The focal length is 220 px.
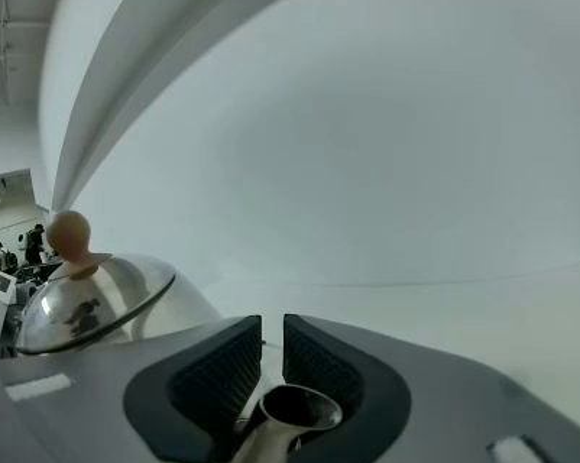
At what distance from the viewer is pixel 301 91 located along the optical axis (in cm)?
32.0

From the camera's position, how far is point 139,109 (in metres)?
0.551

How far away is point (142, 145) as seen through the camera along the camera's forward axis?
590 millimetres

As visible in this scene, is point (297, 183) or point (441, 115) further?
point (297, 183)

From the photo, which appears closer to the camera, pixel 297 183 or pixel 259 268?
pixel 297 183

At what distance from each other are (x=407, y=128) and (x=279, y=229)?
281 millimetres

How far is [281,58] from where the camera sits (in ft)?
1.029

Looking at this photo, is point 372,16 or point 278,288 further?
point 278,288

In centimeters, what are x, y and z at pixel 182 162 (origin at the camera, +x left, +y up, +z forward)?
(27.9, 17.6, 51.3)

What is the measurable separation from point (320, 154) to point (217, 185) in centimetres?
25.4

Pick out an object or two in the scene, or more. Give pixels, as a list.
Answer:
- domed lid (90, 301)
- steel spout (265, 437)
- tan knob (70, 235)

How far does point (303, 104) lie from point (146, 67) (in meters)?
0.563

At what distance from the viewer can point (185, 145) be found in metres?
0.489

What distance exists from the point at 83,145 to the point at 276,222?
4.004 ft

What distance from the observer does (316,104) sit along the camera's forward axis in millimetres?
318

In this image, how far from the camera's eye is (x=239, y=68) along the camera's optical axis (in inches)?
14.01

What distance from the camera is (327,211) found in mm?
368

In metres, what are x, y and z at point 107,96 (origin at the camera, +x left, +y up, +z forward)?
(0.662, 0.480, 0.556)
